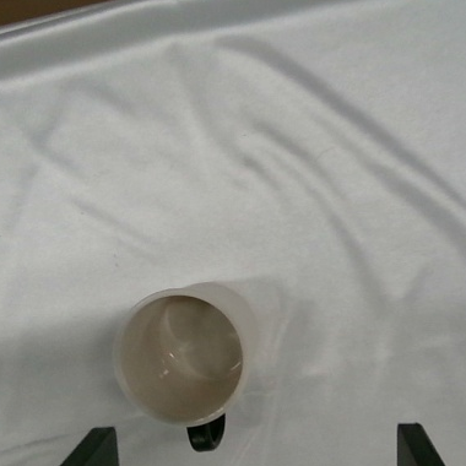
<question>alignment move for the cloth located at x=420, y=158 (cm)? Answer in a sentence.</question>
<answer>Centering the claw on the cloth located at x=420, y=158 means moving it 11.8 cm to the right and 11.5 cm up.</answer>
<question>Which way should the end effector shift to line up with the cup located at x=185, y=342, left or right? Answer in a sentence.</question>
<answer>The lateral correction needed for the cup located at x=185, y=342 is to the left.</answer>
<question>remaining gripper advance to the cloth located at x=420, y=158 (cm)? Answer in a sentence.</question>
<answer>Along where the gripper points, the separation between its tips and the cloth located at x=420, y=158 is 23.4 cm.</answer>
<question>How far in front of the end effector tip, along its axis, is the cup located at x=185, y=342 (cm)? Answer in a sentence.</question>
<answer>The approach-axis offset between the TCP and the cup located at x=185, y=342 is 23.5 cm.</answer>
